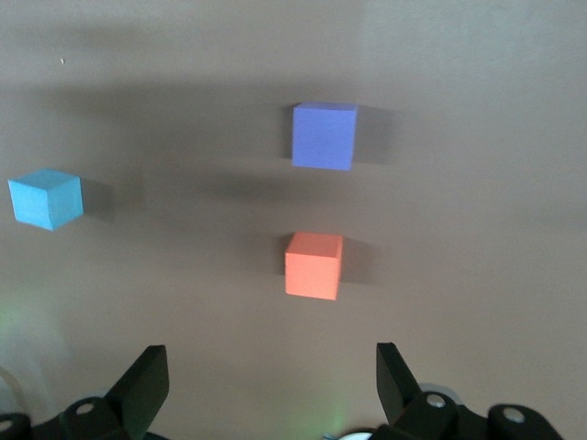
**Question:** Can you tell me the distance from the gripper's fingers to the sky-blue block located at (46,196)? Answer in a sentence.
**Answer:** The gap from the gripper tips to the sky-blue block located at (46,196) is around 44.4 cm.

